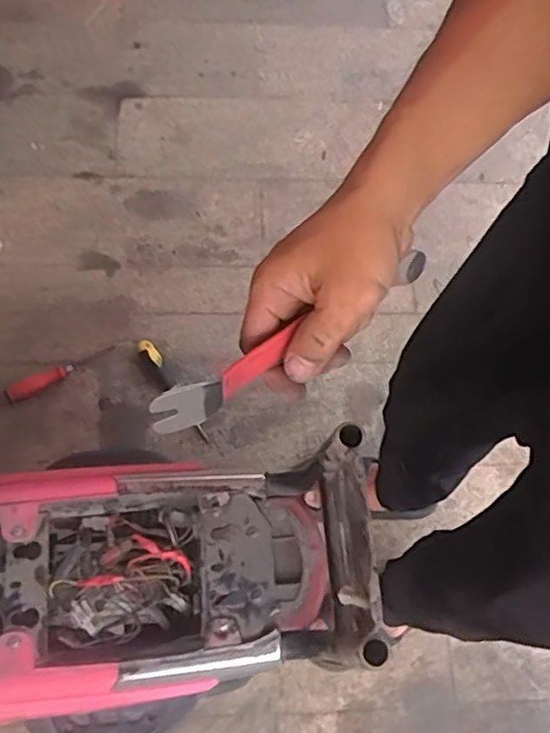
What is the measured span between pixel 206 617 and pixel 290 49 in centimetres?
122.9

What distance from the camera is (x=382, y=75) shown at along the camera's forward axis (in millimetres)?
1400

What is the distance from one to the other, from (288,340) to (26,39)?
48.22 inches

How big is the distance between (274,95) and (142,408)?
0.71 m

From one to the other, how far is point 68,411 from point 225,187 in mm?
528

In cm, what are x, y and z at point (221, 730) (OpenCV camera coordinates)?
(-8.4, 57.0, 101.7)

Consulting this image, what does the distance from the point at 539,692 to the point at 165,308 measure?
36.10 inches

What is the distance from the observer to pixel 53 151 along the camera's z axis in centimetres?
124.8

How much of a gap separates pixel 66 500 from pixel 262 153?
3.061 feet

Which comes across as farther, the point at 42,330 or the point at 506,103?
the point at 42,330

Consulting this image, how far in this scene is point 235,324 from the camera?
121.0cm

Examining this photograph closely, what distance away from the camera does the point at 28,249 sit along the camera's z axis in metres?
1.20

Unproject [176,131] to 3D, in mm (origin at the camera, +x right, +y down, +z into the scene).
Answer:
(-195, -465, 1318)

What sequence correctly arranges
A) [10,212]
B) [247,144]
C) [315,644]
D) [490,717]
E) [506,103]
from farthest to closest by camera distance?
[247,144]
[10,212]
[490,717]
[315,644]
[506,103]

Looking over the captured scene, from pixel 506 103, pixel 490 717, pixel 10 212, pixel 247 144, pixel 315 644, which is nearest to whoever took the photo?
pixel 506 103

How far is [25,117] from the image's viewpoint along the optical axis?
49.90 inches

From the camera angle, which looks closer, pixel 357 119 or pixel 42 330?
pixel 42 330

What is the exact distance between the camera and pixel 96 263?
1216 millimetres

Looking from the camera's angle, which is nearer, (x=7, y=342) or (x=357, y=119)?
(x=7, y=342)

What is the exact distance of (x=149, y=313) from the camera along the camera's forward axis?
3.960ft

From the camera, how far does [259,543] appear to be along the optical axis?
1.881 feet

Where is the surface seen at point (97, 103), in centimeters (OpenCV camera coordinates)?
(-34.6, -51.2, 129.5)

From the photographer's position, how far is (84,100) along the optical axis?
4.260ft
